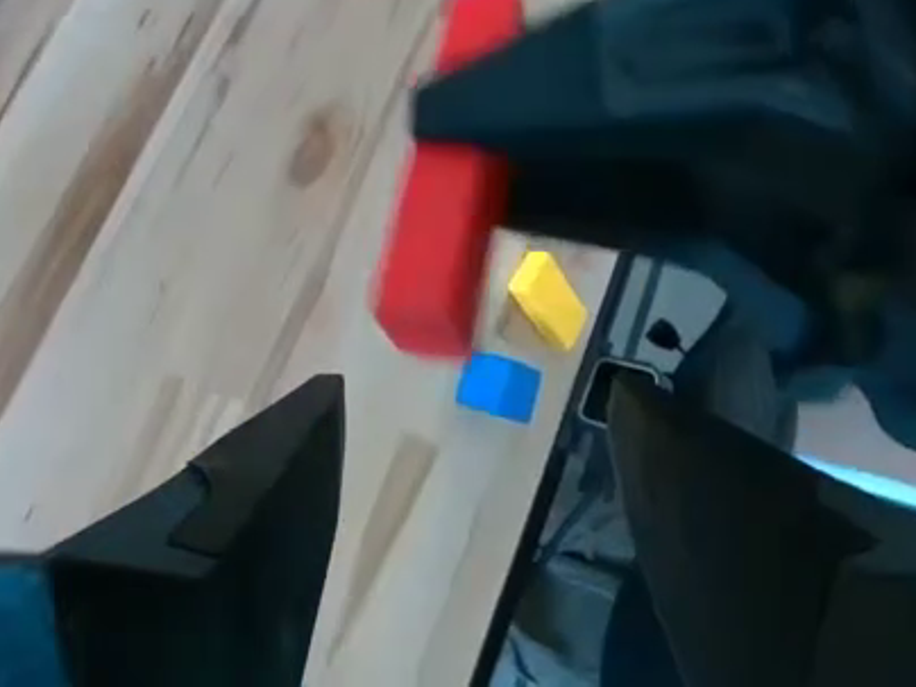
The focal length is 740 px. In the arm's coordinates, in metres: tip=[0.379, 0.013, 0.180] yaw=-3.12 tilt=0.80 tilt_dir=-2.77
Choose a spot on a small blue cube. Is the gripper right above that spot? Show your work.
Small blue cube: at (499, 391)
Where the gripper would land: (52, 303)
Gap right in the image ≈ 0.212 m
Gap up in the image ≈ -0.065 m
Image right, in the arm's axes = (cos(yaw), sin(yaw)) = (cos(-3.12), sin(-3.12)) = (-1.000, -0.022)
Image up, in the arm's axes = (-sin(yaw), cos(yaw)) = (0.022, -1.000)
Move = gap right × image right + gap up × image up = 0.212 × (-1.000, -0.022) + (-0.065) × (0.022, -1.000) = (-0.213, 0.060) m
Target = tip + move = (0.379, 0.013) + (-0.213, 0.060) = (0.166, 0.073) m
Length of the move = √((-0.213)² + 0.060²) = 0.221 m
Lined up (within 0.02 m)? 0.221 ≥ 0.02, so no
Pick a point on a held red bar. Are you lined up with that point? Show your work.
Held red bar: at (445, 211)
Where the gripper would land: (52, 303)
Gap right in the image ≈ 0.021 m
Gap up in the image ≈ 0.030 m
Image right, in the arm's axes = (cos(yaw), sin(yaw)) = (cos(-3.12), sin(-3.12)) = (-1.000, -0.022)
Image up, in the arm's axes = (-sin(yaw), cos(yaw)) = (0.022, -1.000)
Move = gap right × image right + gap up × image up = 0.021 × (-1.000, -0.022) + 0.030 × (0.022, -1.000) = (-0.020, -0.030) m
Target = tip + move = (0.379, 0.013) + (-0.020, -0.030) = (0.359, -0.017) m
Length of the move = √((-0.020)² + (-0.030)²) = 0.036 m
Lined up (within 0.02 m)? 0.036 ≥ 0.02, so no
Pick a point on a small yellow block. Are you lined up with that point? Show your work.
Small yellow block: at (547, 298)
Where the gripper would land: (52, 303)
Gap right in the image ≈ 0.269 m
Gap up in the image ≈ -0.021 m
Image right, in the arm's axes = (cos(yaw), sin(yaw)) = (cos(-3.12), sin(-3.12)) = (-1.000, -0.022)
Image up, in the arm's axes = (-sin(yaw), cos(yaw)) = (0.022, -1.000)
Move = gap right × image right + gap up × image up = 0.269 × (-1.000, -0.022) + (-0.021) × (0.022, -1.000) = (-0.269, 0.015) m
Target = tip + move = (0.379, 0.013) + (-0.269, 0.015) = (0.110, 0.028) m
Length of the move = √((-0.269)² + 0.015²) = 0.269 m
Lined up (within 0.02 m)? 0.269 ≥ 0.02, so no
